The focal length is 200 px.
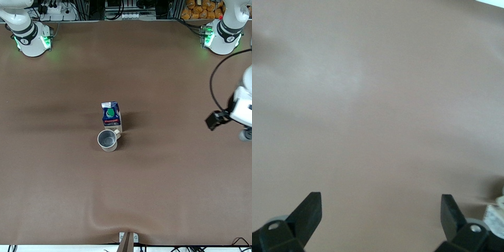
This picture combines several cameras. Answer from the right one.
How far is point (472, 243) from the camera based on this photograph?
8.8 centimetres

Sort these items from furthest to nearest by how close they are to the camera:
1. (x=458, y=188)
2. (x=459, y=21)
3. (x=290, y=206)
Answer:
1. (x=290, y=206)
2. (x=458, y=188)
3. (x=459, y=21)

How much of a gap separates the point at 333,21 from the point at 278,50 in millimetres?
160

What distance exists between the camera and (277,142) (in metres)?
0.574

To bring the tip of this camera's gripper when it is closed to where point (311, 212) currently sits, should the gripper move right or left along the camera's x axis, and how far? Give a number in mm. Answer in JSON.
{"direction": "left", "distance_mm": 46}

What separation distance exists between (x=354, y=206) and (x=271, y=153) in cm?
27.0

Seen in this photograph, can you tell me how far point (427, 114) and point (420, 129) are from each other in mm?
43

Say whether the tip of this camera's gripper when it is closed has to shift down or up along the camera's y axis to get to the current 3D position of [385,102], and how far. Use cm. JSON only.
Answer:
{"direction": "up", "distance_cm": 12.7}

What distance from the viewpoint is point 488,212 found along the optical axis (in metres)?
0.522

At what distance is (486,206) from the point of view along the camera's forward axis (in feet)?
1.786

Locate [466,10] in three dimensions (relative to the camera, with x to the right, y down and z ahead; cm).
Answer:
(22.5, -29.4, 50.2)

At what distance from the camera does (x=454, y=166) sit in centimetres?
54.2

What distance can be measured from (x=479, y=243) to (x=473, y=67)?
51.3 cm

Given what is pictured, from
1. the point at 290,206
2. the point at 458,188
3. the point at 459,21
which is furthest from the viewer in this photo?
the point at 290,206

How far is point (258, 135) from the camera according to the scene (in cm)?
57.7

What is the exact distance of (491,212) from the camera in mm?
512

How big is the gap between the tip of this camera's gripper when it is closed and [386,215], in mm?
446

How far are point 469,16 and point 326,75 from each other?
1.308 feet

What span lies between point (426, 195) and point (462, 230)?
1.582 ft

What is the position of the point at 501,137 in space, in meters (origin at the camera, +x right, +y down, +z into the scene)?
(0.334, 0.032, 0.524)

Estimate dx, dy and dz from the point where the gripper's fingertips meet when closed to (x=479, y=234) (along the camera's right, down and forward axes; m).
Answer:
(0.047, -0.010, -0.068)

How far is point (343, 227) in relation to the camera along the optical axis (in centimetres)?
58.1

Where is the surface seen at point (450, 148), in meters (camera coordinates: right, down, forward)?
(0.197, 0.061, 0.538)

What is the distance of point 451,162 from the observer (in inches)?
21.31

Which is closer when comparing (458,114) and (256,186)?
(458,114)
